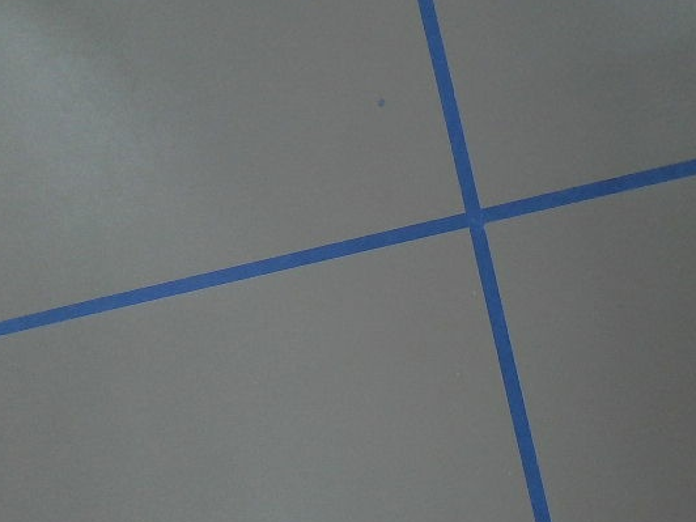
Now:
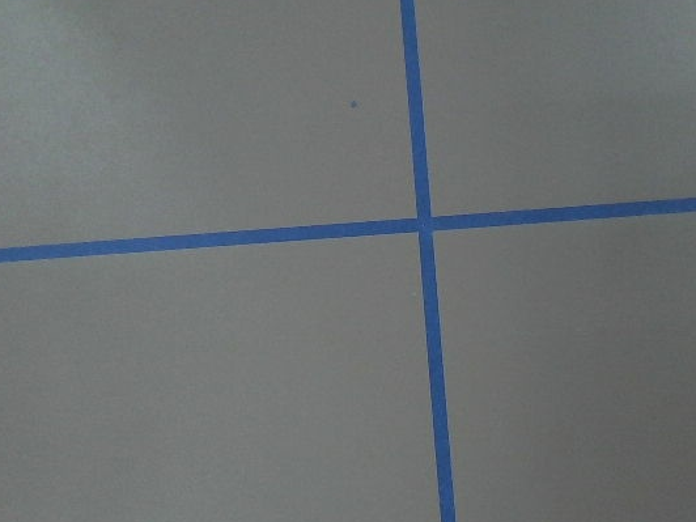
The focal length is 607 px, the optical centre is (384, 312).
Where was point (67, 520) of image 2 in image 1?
out of view
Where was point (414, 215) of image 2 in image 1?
[462, 210]
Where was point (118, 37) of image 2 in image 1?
[132, 74]
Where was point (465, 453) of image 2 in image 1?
[550, 449]
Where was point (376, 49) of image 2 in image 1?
[396, 40]
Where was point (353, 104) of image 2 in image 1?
[381, 103]
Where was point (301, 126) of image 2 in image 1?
[331, 135]
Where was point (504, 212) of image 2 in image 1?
[557, 192]
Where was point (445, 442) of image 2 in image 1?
[528, 441]
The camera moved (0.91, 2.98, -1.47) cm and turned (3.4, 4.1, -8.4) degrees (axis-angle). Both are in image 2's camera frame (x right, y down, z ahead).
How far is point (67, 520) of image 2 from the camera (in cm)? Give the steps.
Match in image 1: out of view, so can't triangulate
Depth by eye ≈ 40.2 cm
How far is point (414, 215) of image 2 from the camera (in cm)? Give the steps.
Match in image 1: (462, 210)
Lens distortion: small
With the camera's turn undone = (462, 210) rotated by (-3.4, -4.1, 8.4) degrees = (429, 256)
Disparity in y = 256 − 215 = 41 px
Pixels from centre = 256 − 312 = -56 px
Depth = (focal length × move down − pixels from centre × move ahead) ÷ disparity = (607 × 2.98 − (-56) × (-1.47)) ÷ 41 = (1808.86 − 82.32) ÷ 41 = 1726.54 ÷ 41 = 42.1 cm
